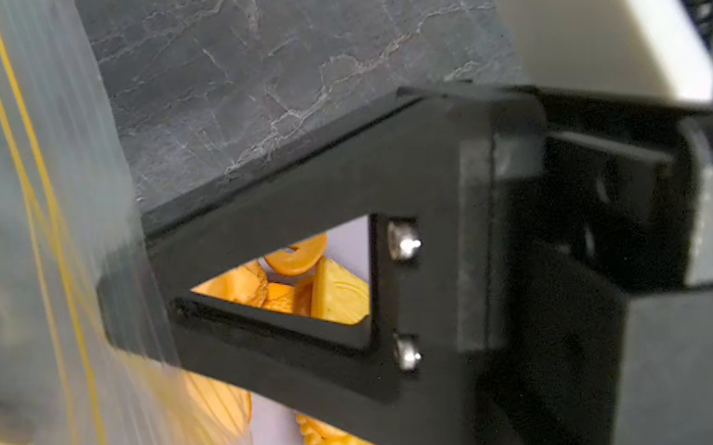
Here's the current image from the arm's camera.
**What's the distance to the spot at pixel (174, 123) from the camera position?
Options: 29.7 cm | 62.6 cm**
29.7 cm

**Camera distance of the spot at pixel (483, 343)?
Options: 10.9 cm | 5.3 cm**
10.9 cm

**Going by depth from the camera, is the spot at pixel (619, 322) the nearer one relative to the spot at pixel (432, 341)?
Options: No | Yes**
Yes

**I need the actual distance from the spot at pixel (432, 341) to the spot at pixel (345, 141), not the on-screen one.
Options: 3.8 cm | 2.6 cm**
3.8 cm

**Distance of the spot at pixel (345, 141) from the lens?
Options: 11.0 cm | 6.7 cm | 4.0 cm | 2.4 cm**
11.0 cm

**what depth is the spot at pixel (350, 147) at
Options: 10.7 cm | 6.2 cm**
10.7 cm

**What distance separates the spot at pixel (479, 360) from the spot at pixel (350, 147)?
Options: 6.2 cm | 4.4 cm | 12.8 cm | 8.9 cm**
4.4 cm

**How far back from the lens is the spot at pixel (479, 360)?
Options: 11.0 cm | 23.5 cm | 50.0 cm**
11.0 cm

